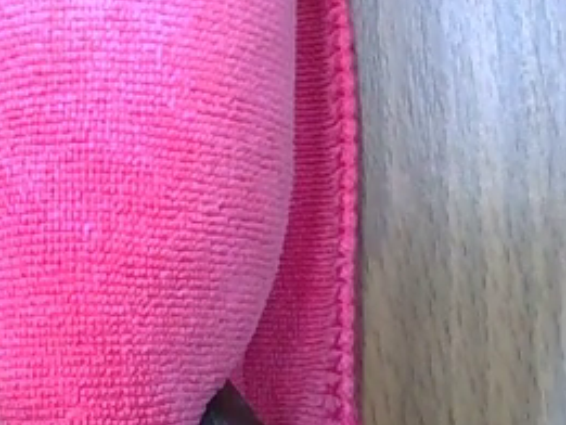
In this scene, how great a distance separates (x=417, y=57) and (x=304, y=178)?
29 millimetres

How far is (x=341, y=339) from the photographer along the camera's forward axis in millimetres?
147

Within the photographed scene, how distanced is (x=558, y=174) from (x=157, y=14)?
0.08 m

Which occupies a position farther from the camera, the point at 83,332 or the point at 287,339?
the point at 287,339

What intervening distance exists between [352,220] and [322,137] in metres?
0.01

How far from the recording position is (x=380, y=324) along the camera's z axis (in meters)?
0.15

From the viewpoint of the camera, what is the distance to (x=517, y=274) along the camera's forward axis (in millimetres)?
150

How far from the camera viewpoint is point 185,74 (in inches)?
4.03

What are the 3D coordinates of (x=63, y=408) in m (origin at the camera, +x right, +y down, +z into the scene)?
(-0.025, 0.023, 0.096)

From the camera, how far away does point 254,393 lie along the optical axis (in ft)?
0.46

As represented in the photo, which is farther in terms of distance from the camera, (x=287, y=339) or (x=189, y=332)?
(x=287, y=339)

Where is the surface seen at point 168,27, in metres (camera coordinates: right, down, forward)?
(-0.014, -0.022, 0.102)

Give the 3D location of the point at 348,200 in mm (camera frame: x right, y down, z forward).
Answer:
(11, -2, 150)

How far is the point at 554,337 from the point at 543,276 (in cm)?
1.0

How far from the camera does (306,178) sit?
147 mm

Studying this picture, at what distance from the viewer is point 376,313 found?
155 millimetres

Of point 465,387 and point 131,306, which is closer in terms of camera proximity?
point 131,306

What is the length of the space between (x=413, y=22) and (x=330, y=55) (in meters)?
0.02

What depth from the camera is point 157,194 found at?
100 mm

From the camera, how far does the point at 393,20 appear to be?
0.15 m

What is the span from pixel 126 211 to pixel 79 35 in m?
0.02
